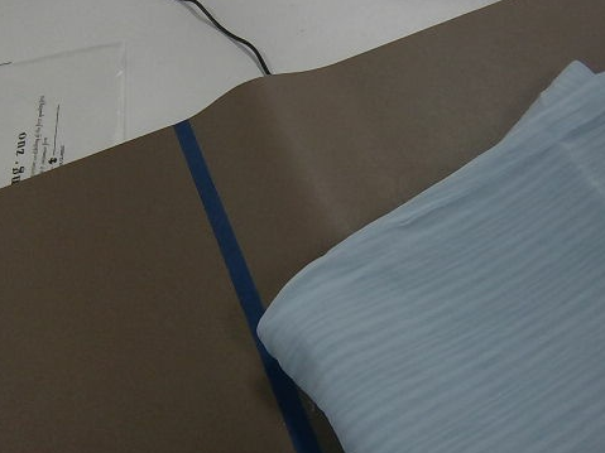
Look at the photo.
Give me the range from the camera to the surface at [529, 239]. 11.6 inches
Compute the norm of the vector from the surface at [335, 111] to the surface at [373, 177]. 2.1 inches
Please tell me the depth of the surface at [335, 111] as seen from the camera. 13.9 inches
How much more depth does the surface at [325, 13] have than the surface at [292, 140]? 8.5 inches
